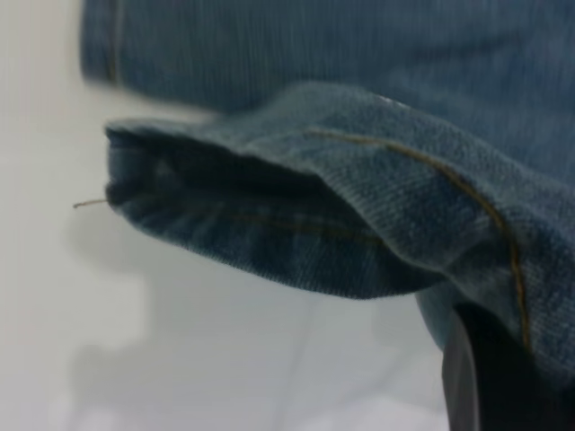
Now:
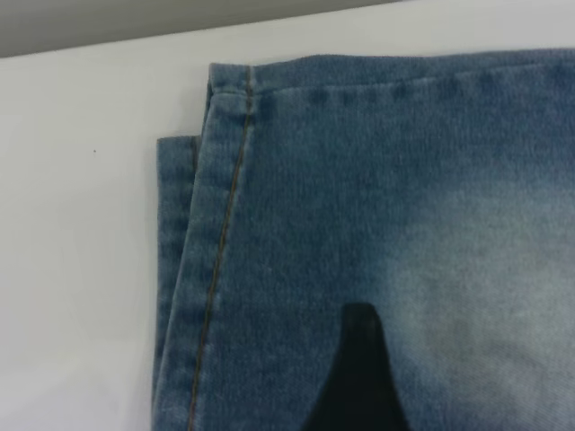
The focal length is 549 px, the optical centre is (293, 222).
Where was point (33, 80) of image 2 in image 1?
out of view
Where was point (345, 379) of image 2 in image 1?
on the gripper
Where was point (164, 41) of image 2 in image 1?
out of view
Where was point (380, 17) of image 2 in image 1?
out of view
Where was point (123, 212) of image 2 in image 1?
out of view
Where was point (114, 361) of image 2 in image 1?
out of view
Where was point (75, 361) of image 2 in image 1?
out of view
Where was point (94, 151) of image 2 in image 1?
out of view
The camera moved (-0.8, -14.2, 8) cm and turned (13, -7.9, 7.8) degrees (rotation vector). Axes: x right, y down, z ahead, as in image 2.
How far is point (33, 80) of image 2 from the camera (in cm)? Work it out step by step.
Same point in image 1: out of view, so can't triangulate
Depth ≈ 25.1 cm
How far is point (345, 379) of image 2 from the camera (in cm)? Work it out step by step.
Same point in image 1: it moves with the camera, so can't triangulate
Depth ≈ 9.4 cm
